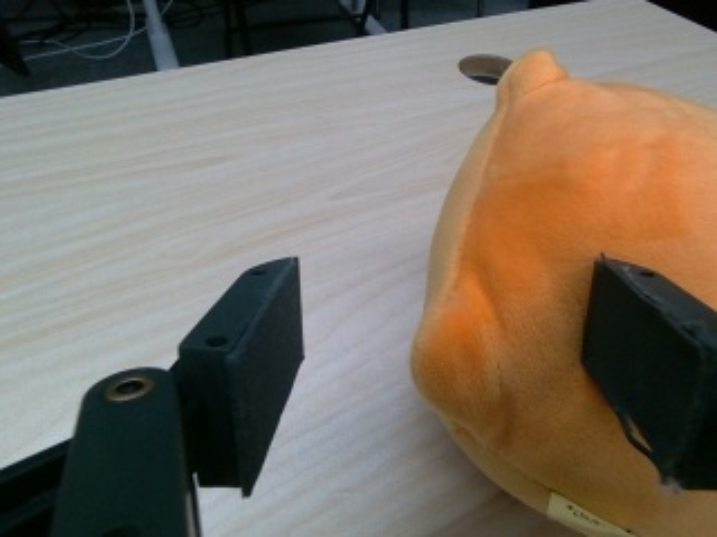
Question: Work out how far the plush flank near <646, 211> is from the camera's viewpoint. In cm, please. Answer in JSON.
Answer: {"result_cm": 10.3}

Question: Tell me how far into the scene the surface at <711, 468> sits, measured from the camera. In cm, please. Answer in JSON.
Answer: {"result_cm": 6.6}

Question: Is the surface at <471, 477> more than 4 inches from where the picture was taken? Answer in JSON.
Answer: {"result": true}

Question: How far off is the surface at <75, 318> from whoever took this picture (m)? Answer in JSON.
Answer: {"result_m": 0.203}

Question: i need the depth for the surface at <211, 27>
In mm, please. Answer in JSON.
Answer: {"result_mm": 1796}

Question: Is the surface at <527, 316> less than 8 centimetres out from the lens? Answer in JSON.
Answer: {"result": false}

